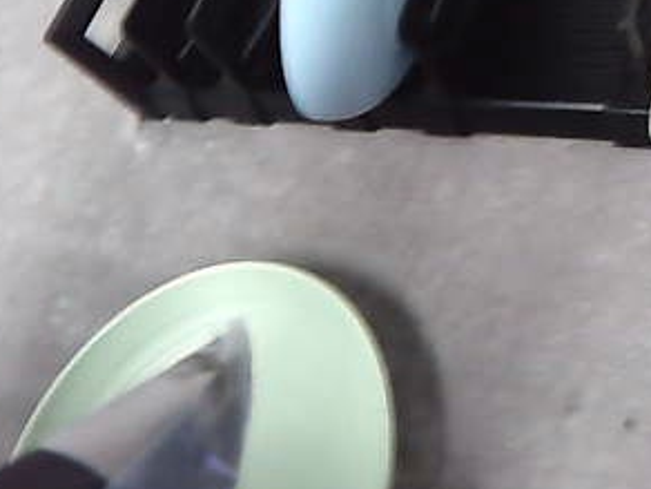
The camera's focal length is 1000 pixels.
Report the depth value at the point at 36,342. [cm]
56.6 centimeters
How much distance separates the camera from the plate rack at 533,45? [cm]
46.6 centimeters
Hey, which is nearer the camera, the point at 487,478 or the point at 554,70?
The point at 487,478
how far away is the plate rack at 533,45 from the point at 36,342
[cm]
30.3 centimeters
What distance separates the point at 190,304 from the camera? [cm]
49.2 centimeters
Along the viewing direction, how far away is the point at 464,376? [cm]
41.4 centimeters
I need the actual distance from the point at 554,70 to the point at 487,478, not the on-screen one. [cm]
18.7 centimeters
